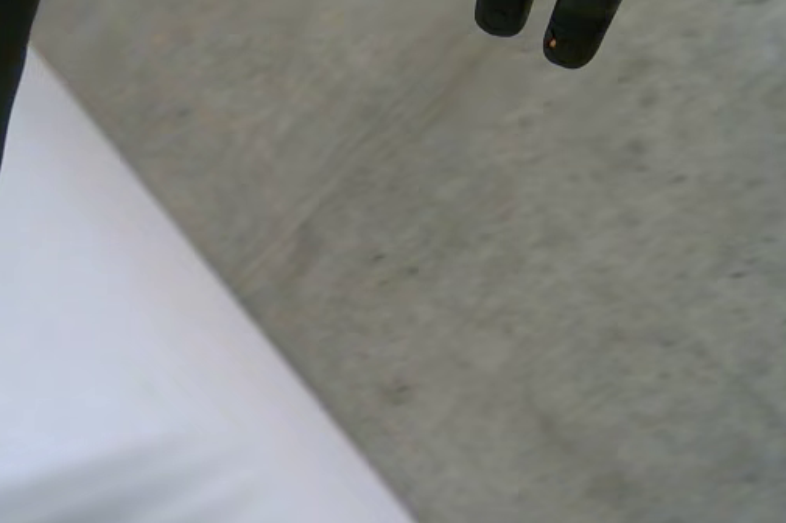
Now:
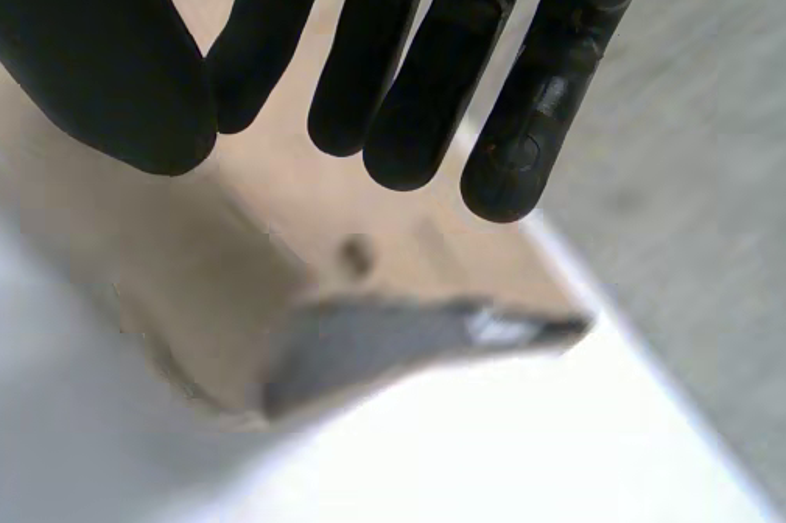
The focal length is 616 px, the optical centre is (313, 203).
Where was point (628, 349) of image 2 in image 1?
out of view
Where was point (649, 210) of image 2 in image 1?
[421, 396]
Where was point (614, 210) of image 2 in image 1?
[392, 398]
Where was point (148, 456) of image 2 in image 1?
out of view
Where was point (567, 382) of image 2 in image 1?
out of view
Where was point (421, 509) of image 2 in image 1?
out of view
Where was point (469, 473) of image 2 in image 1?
out of view
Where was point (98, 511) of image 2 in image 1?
out of view
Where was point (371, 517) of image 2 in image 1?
out of view
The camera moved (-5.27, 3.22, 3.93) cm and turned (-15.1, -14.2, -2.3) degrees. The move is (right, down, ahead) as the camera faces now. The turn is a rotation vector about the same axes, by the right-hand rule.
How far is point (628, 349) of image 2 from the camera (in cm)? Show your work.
Match in image 1: out of view, so can't triangulate
Depth by eye ≈ 53.6 cm
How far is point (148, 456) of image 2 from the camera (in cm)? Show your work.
Match in image 1: out of view, so can't triangulate
Depth by eye ≈ 16.7 cm
